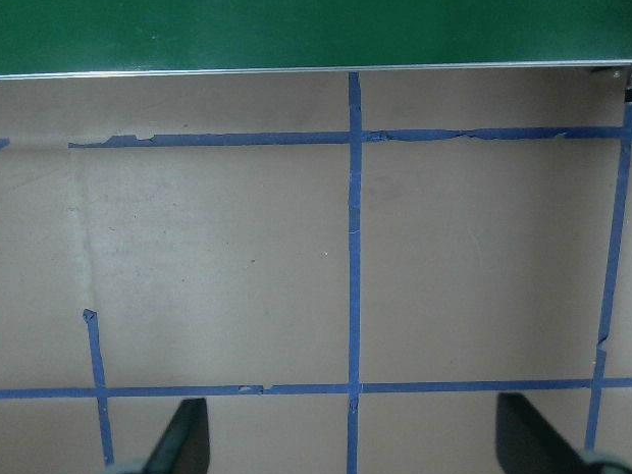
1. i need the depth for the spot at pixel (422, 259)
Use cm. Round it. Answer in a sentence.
The camera is separated from the spot at pixel (422, 259) by 44cm.
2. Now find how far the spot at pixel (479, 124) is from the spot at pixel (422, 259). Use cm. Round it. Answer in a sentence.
As the crow flies, the spot at pixel (422, 259) to the spot at pixel (479, 124) is 13cm.
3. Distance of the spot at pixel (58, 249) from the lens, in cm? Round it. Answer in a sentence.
The z-distance from the camera to the spot at pixel (58, 249) is 43cm.
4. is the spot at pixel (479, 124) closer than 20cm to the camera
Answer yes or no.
No
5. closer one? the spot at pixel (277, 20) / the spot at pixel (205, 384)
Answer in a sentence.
Of the spot at pixel (277, 20) and the spot at pixel (205, 384), the shallower in depth is the spot at pixel (277, 20).
